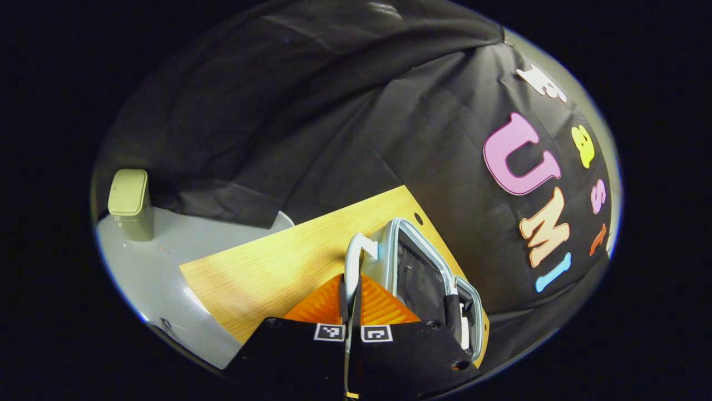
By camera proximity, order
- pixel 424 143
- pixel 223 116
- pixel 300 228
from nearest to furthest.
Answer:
1. pixel 300 228
2. pixel 223 116
3. pixel 424 143

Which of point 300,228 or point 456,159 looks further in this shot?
point 456,159

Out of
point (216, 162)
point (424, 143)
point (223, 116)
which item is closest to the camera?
point (223, 116)

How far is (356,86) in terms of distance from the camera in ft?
1.592

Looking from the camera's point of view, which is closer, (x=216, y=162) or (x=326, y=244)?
(x=326, y=244)

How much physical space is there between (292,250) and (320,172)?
660 mm

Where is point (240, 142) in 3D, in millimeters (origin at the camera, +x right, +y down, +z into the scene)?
(-377, -231, 461)

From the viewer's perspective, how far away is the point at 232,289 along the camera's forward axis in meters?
0.102

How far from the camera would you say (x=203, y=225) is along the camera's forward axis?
0.543m

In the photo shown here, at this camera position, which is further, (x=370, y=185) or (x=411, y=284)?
(x=370, y=185)

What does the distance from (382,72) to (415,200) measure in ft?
1.931

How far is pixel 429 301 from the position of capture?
0.749 ft

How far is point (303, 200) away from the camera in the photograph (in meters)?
0.880

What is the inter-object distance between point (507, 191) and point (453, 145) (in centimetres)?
29.6

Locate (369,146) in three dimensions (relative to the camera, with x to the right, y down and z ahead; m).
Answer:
(0.055, -0.271, 0.692)

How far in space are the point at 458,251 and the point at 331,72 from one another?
89.2cm

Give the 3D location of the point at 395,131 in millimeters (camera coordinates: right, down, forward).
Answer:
(156, -328, 636)

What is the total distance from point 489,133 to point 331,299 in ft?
2.424

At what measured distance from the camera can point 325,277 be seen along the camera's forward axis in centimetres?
18.1

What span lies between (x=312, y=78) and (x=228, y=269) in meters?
0.543

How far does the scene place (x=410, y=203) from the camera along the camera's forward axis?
634mm

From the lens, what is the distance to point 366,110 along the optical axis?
23.94 inches

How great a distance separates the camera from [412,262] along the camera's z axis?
0.883 ft
